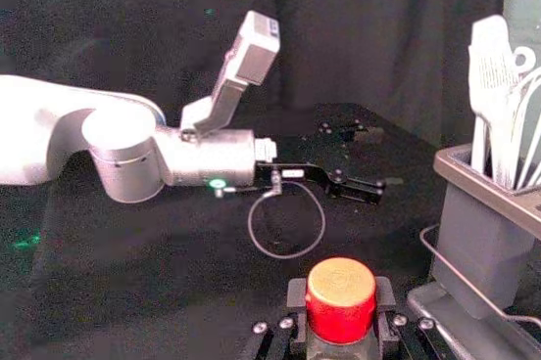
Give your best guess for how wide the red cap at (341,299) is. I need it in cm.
Approximately 2.5 cm.

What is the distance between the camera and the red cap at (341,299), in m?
Roughly 0.131 m.

